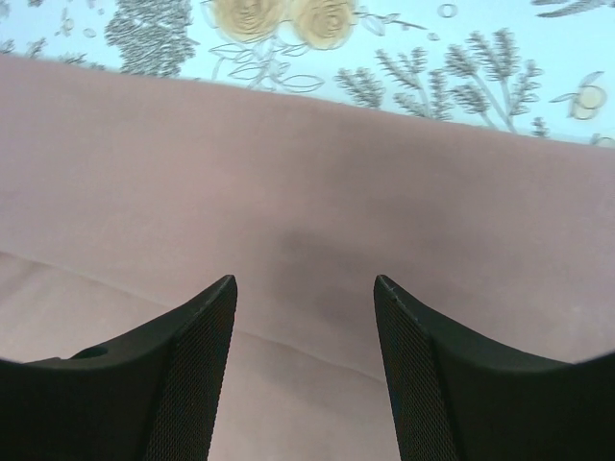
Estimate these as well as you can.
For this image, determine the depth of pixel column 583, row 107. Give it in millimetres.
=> 153 mm from the camera.
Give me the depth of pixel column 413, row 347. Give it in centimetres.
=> About 9.3 cm from the camera.
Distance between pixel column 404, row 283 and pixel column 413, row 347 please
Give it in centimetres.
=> ~9.1 cm
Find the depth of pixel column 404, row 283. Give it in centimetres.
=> 18.1 cm.
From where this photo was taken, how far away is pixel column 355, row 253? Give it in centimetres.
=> Close to 18.6 cm.
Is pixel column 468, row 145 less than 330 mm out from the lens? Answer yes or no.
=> yes
